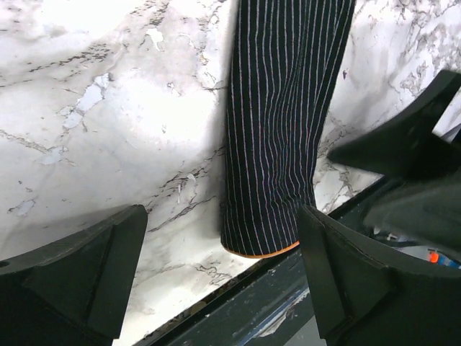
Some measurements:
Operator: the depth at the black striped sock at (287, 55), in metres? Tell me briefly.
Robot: 0.176 m or so.
